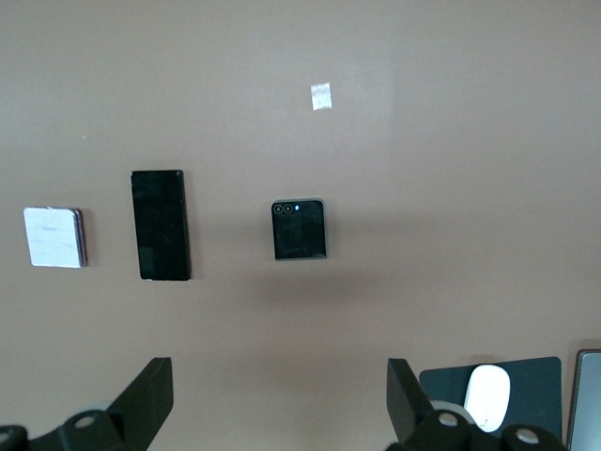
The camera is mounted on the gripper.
At what distance from the camera does the white mouse at (x=487, y=397) appear, in centimeters? 52.1 centimeters
At what distance from the camera does the spot at pixel (x=482, y=432) appear, in centimeters? 10.7 centimeters
At what distance from the camera does the long slim black slab at (x=162, y=225) appear, in centimeters? 50.5 centimeters
At what distance from the camera does the spot at pixel (x=325, y=344) appear, in centimeters? 53.7 centimeters
At what distance from the camera does the spot at pixel (x=294, y=329) appear, in centimeters? 53.4 centimeters
At what distance from the camera does the spot at pixel (x=284, y=143) appear, in centimeters? 48.1 centimeters
How far off is the spot at pixel (x=227, y=352) from whoever took this picture, in centimeters? 54.7 centimeters
How far is the spot at pixel (x=408, y=221) from me, looking through this camera, in centimeters? 49.5 centimeters
